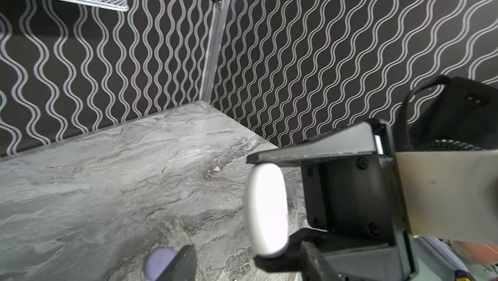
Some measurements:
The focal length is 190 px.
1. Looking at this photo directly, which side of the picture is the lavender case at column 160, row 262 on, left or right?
left
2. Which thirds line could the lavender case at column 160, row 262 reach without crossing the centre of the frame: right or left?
left
